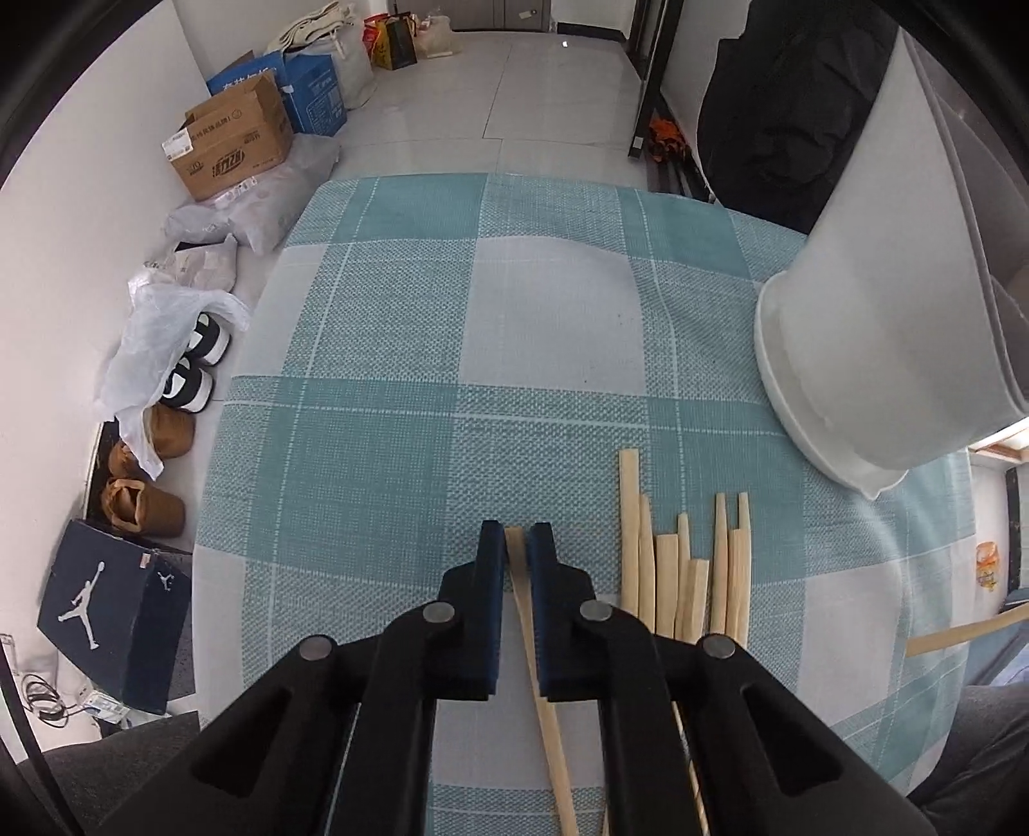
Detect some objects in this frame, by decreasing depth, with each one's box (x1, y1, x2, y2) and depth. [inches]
1. white plastic bag: [165, 134, 340, 256]; 23.4 in
2. black and white shoe: [185, 313, 231, 366]; 21.8 in
3. black and white shoe: [160, 357, 214, 413]; 20.5 in

